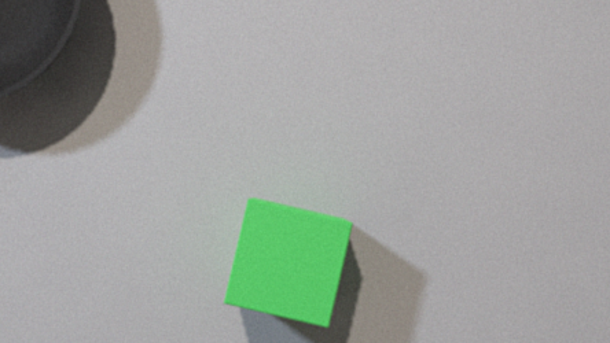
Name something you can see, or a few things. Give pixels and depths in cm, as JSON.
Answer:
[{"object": "block", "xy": [289, 262], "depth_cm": 29.1}]

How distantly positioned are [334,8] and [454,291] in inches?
7.03

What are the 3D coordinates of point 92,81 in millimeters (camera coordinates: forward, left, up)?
(345, 123, 52)

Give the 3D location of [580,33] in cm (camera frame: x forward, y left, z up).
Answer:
(35.2, -16.0, 8.0)

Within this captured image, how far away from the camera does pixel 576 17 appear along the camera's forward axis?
35.2 cm

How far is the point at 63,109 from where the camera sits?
344mm

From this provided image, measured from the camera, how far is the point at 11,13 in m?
0.341

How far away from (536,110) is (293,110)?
14.2 centimetres

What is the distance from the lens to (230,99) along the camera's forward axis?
346 millimetres

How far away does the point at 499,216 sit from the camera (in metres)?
0.347

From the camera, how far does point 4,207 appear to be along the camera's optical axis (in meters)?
0.341

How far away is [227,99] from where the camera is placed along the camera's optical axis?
34.6cm

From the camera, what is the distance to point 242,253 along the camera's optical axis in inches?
11.43

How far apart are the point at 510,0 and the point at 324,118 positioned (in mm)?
128
